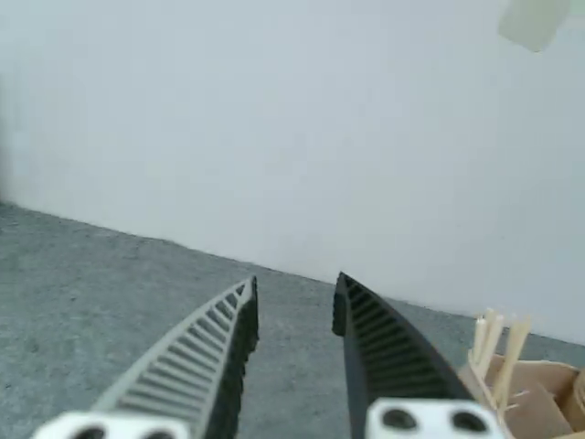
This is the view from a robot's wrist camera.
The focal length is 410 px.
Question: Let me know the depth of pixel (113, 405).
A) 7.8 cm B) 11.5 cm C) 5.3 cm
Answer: A

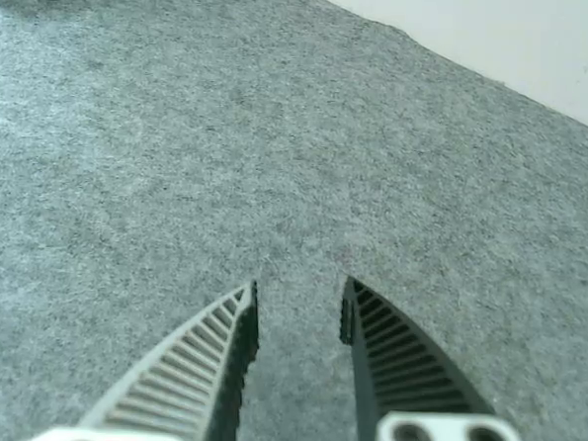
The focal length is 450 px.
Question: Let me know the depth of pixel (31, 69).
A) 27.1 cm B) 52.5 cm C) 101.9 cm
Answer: A

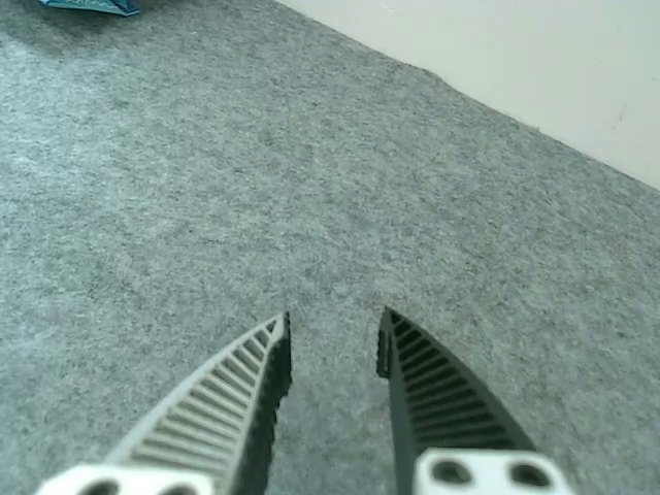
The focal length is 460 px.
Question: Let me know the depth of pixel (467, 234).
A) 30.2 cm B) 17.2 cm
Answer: A

